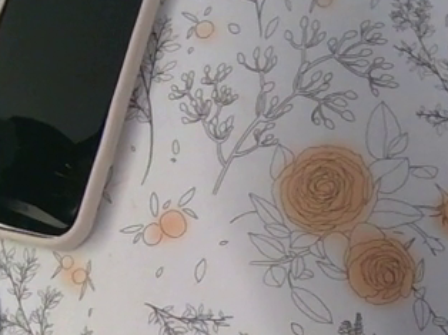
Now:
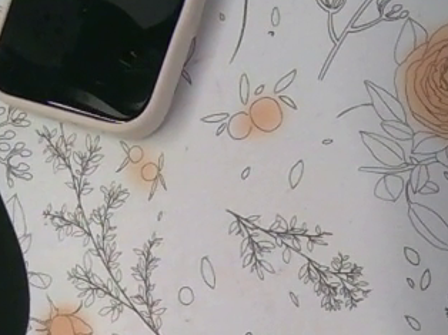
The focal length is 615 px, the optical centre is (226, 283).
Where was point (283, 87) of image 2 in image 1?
[185, 202]
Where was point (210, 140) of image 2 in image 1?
[129, 247]
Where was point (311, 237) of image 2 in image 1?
[216, 320]
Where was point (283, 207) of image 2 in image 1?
[191, 298]
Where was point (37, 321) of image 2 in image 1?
out of view
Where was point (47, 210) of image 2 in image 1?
out of view
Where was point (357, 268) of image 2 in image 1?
out of view
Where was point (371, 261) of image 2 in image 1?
out of view
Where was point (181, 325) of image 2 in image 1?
out of view
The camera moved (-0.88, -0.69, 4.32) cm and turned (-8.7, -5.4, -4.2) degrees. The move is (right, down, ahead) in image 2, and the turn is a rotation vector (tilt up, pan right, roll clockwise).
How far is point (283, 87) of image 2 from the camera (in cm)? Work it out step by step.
Match in image 1: (185, 202)
Lens distortion: small
Corrected for the turn = (185, 202) rotated by (8.7, 5.4, 4.2) degrees = (252, 104)
Parallax in x = 252 - 283 = -31 px
Pixels from centre = 252 - 226 = 26 px
Depth = (focal length * move right - pixels from centre * move ahead) / parallax = (615 * (-0.88) - 26 * 4.32) / (-31) = (-541.2 - 112.32) / (-31) = -653.52 / (-31) = 21.1 cm
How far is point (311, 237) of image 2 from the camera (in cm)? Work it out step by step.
Match in image 1: (216, 320)
Lens distortion: small
Corrected for the turn = (216, 320) rotated by (8.7, 5.4, 4.2) degrees = (275, 228)
Parallax in x = 275 - 311 = -36 px
Pixels from centre = 275 - 226 = 49 px
Depth = (focal length * move right - pixels from centre * move ahead) / parallax = (615 * (-0.88) - 49 * 4.32) / (-36) = (-541.2 - 211.68) / (-36) = -752.88 / (-36) = 20.9 cm
